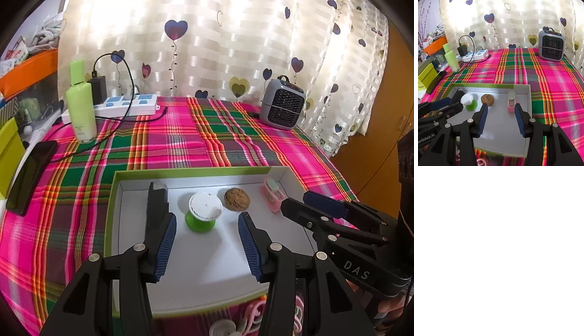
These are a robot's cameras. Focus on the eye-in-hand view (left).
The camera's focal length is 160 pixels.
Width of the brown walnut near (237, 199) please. Just about 3.2 cm.
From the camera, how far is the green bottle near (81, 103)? Roughly 17.8 cm.
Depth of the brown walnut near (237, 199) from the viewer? 17.7 cm or so.
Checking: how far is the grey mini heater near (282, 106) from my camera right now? Around 34.4 cm.
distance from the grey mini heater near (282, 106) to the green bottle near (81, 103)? I'd say 43.2 cm.
